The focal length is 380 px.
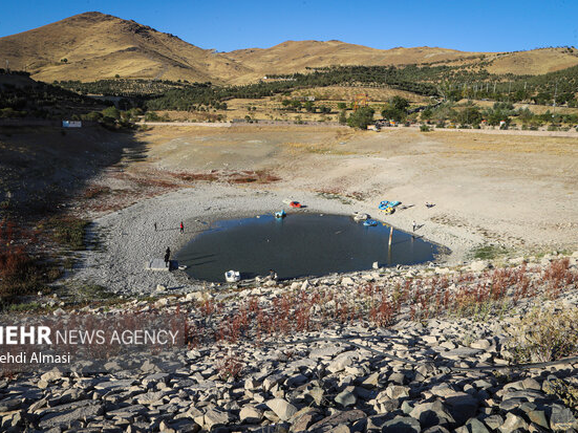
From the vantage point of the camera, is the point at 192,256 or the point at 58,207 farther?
the point at 58,207

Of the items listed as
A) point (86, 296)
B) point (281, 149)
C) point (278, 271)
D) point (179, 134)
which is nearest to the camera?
point (86, 296)

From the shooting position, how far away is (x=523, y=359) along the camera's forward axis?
888cm

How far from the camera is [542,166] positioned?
141 ft

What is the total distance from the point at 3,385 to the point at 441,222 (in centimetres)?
2987

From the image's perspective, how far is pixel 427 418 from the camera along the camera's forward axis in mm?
6071

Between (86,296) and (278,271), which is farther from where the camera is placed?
(278,271)

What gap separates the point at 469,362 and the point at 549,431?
3396 mm

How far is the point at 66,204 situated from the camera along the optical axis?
1331 inches

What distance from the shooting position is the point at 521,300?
1434 cm

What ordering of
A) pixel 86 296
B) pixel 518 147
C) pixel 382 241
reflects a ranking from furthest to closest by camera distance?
pixel 518 147, pixel 382 241, pixel 86 296

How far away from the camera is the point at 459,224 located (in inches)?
1191

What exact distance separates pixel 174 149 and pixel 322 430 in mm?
62377

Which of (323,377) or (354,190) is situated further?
(354,190)

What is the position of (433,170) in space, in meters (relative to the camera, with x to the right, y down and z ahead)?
(16.87, -5.39, 44.66)

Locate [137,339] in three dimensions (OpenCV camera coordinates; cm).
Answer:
(-490, 398, 1208)

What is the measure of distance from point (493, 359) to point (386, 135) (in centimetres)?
6244

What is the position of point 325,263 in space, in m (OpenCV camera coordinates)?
(2.40, 3.10, 24.92)

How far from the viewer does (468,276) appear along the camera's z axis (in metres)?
17.7

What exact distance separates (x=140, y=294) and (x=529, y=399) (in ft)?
54.6

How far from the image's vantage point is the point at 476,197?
34.6 m

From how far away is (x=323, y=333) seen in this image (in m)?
12.0

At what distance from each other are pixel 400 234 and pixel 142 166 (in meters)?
39.5
